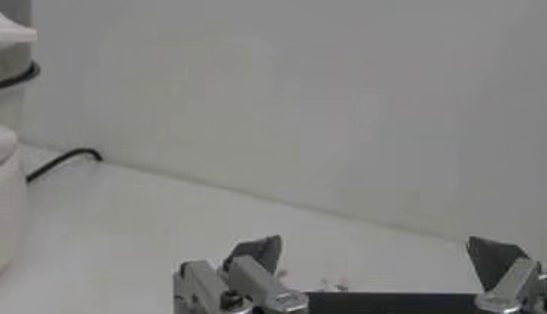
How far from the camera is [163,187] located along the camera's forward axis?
1.929 ft

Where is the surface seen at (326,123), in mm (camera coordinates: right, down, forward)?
(59, -37, 536)

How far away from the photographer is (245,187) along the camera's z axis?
592 mm

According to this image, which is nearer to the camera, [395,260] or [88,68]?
[395,260]

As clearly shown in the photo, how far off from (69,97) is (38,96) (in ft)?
0.160

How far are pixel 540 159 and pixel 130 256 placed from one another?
39.3cm

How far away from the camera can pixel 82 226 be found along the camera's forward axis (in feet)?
1.591

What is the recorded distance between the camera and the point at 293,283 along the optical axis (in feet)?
1.376

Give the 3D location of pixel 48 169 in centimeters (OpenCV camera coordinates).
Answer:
(-24.9, 1.3, 60.4)

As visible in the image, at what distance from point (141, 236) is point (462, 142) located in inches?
12.71

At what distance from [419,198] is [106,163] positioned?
0.379 metres

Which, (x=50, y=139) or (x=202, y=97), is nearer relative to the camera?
(x=202, y=97)

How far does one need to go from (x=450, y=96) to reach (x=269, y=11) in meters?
0.211

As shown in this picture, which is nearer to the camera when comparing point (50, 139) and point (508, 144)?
point (508, 144)

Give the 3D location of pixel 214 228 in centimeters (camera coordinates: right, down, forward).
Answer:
(-5.5, 6.9, 50.4)

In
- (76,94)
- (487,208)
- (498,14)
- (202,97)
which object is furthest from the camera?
(76,94)

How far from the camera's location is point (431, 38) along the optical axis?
18.63 inches

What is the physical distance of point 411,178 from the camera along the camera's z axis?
0.518m

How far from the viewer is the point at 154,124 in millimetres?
615

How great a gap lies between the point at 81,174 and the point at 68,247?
16.8 cm

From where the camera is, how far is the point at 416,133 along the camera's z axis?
0.504 m

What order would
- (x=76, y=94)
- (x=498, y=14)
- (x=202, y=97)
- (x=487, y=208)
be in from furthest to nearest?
(x=76, y=94)
(x=202, y=97)
(x=487, y=208)
(x=498, y=14)

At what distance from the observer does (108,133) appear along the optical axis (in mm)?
642
